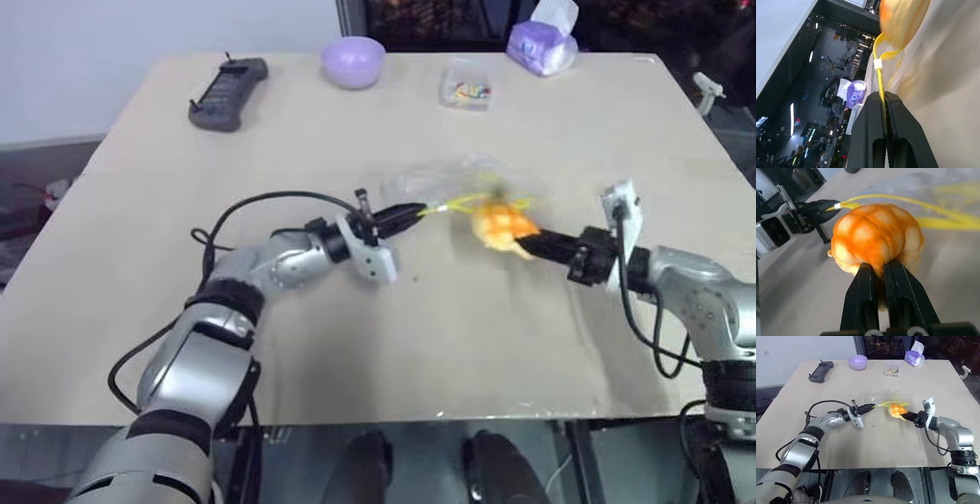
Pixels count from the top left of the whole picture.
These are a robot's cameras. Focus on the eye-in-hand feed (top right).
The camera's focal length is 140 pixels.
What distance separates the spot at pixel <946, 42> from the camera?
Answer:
Around 7.0in
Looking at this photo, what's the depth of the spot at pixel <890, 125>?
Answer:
Around 2.6in
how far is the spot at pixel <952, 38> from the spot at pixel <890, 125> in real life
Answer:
Around 6.3in
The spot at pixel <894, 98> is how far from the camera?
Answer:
Around 3.2in
